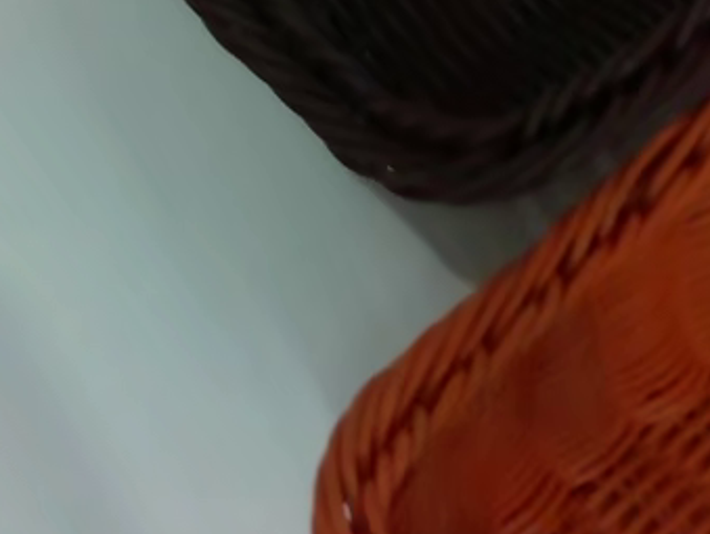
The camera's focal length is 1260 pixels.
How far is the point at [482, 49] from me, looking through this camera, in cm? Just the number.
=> 36.0
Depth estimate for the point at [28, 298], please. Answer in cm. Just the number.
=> 33.8
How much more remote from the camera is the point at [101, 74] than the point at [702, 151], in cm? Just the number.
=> 9.8
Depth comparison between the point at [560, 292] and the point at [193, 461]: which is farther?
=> point at [193, 461]
